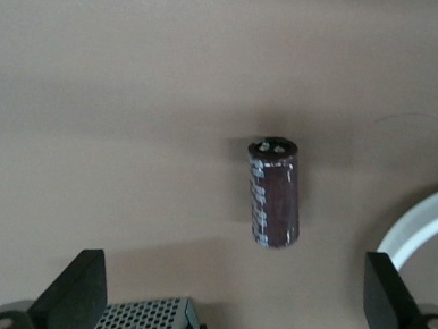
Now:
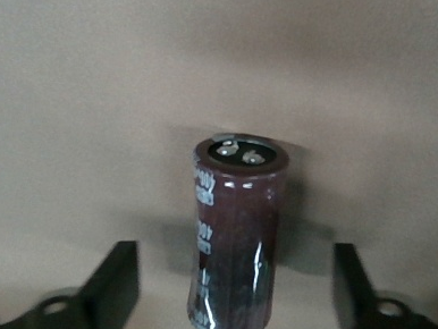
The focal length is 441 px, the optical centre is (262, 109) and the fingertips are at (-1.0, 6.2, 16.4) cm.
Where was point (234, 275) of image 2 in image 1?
[279, 212]
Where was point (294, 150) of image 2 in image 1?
[298, 141]
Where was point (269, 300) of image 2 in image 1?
[297, 223]
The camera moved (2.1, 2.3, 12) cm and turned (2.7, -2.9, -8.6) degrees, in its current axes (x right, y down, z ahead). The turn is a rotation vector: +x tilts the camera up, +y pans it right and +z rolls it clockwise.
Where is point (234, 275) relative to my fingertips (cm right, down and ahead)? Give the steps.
Same point in image 1: (279, 212)
Lens distortion: small
Without the rotation = (279, 212) rotated by (-2.7, 2.9, 8.6) degrees = (284, 237)
Parallax in x = 284 - 234 = 50 px
Pixels from centre = 284 - 262 = 22 px
Depth = (focal length * move right - pixels from centre * move ahead) / parallax = (441 * 2.1 - 22 * 12) / 50 = (926.1 - 264) / 50 = 662.1 / 50 = 13.2 cm
Right of the camera = (x - centre x) * depth / focal length = (234 - 262) * 13.2 / 441 = -0.8 cm
Down from the camera = (y - centre y) * depth / focal length = (275 - 109) * 13.2 / 441 = 5.0 cm
Offset = (right, down, depth) - fingertips = (-0.8, 5.0, 13.2) - (-1.0, 6.2, 16.4) = (0.2, -1.2, -3.2) cm
Is that point where the fingertips would close? maybe
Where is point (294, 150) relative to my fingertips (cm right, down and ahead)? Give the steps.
Same point in image 1: (298, 141)
Lens distortion: small
Without the rotation = (298, 141) rotated by (-2.7, 2.9, 8.6) degrees = (314, 169)
Parallax in x = 314 - 294 = 20 px
Pixels from centre = 314 - 262 = 52 px
Depth = (focal length * move right - pixels from centre * move ahead) / parallax = (441 * 2.1 - 52 * 12) / 20 = (926.1 - 624) / 20 = 302.1 / 20 = 15.1 cm
Right of the camera = (x - centre x) * depth / focal length = (294 - 262) * 15.1 / 441 = 1.1 cm
Down from the camera = (y - centre y) * depth / focal length = (150 - 109) * 15.1 / 441 = 1.4 cm
Offset = (right, down, depth) - fingertips = (1.1, 1.4, 15.1) - (-1.0, 6.2, 16.4) = (2.1, -4.8, -1.3) cm
Is that point where the fingertips would close? no
